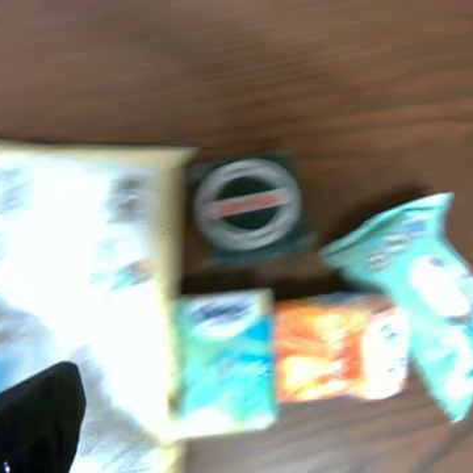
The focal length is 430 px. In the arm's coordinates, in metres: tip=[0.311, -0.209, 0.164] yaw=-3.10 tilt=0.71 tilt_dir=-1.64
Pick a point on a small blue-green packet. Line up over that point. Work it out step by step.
Small blue-green packet: at (224, 361)
Spot straight below the gripper: (262, 362)
Offset right in the picture ≈ -0.021 m
Offset up in the picture ≈ 0.001 m
Picture right, in the arm's axes = (cos(yaw), sin(yaw)) = (cos(-3.10), sin(-3.10)) = (-0.999, -0.042)
Picture up, in the arm's axes = (-sin(yaw), cos(yaw)) = (0.042, -0.999)
Move = offset right × picture right + offset up × picture up = -0.021 × (-0.999, -0.042) + 0.001 × (0.042, -0.999) = (0.021, 0.000) m
New position = tip + move = (0.311, -0.209) + (0.021, 0.000) = (0.332, -0.209) m
Distance to move = √(0.021² + 0.000²) = 0.021 m
Lined up before the move (within 0.02 m)? 0.021 ≥ 0.02, so no
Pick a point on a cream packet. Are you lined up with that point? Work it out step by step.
Cream packet: at (51, 289)
Spot straight below the gripper: (262, 362)
Offset right in the picture ≈ -0.111 m
Offset up in the picture ≈ 0.036 m
Picture right, in the arm's axes = (cos(yaw), sin(yaw)) = (cos(-3.10), sin(-3.10)) = (-0.999, -0.042)
Picture up, in the arm's axes = (-sin(yaw), cos(yaw)) = (0.042, -0.999)
Move = offset right × picture right + offset up × picture up = -0.111 × (-0.999, -0.042) + 0.036 × (0.042, -0.999) = (0.112, -0.031) m
New position = tip + move = (0.311, -0.209) + (0.112, -0.031) = (0.423, -0.240) m
Distance to move = √(0.112² + (-0.031)²) = 0.116 m
Lined up (within 0.02 m)? 0.116 ≥ 0.02, so no
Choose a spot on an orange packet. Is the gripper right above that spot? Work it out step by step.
Orange packet: at (339, 347)
Spot straight below the gripper: (262, 362)
Offset right in the picture ≈ 0.041 m
Offset up in the picture ≈ 0.008 m
Picture right, in the arm's axes = (cos(yaw), sin(yaw)) = (cos(-3.10), sin(-3.10)) = (-0.999, -0.042)
Picture up, in the arm's axes = (-sin(yaw), cos(yaw)) = (0.042, -0.999)
Move = offset right × picture right + offset up × picture up = 0.041 × (-0.999, -0.042) + 0.008 × (0.042, -0.999) = (-0.041, -0.010) m
New position = tip + move = (0.311, -0.209) + (-0.041, -0.010) = (0.270, -0.219) m
Distance to move = √((-0.041)² + (-0.010)²) = 0.042 m
Lined up (within 0.02 m)? 0.042 ≥ 0.02, so no
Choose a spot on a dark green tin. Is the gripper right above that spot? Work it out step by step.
Dark green tin: at (250, 212)
Spot straight below the gripper: (262, 362)
Offset right in the picture ≈ -0.009 m
Offset up in the picture ≈ 0.086 m
Picture right, in the arm's axes = (cos(yaw), sin(yaw)) = (cos(-3.10), sin(-3.10)) = (-0.999, -0.042)
Picture up, in the arm's axes = (-sin(yaw), cos(yaw)) = (0.042, -0.999)
Move = offset right × picture right + offset up × picture up = -0.009 × (-0.999, -0.042) + 0.086 × (0.042, -0.999) = (0.013, -0.086) m
New position = tip + move = (0.311, -0.209) + (0.013, -0.086) = (0.324, -0.295) m
Distance to move = √(0.013² + (-0.086)²) = 0.087 m
Lined up (within 0.02 m)? 0.087 ≥ 0.02, so no
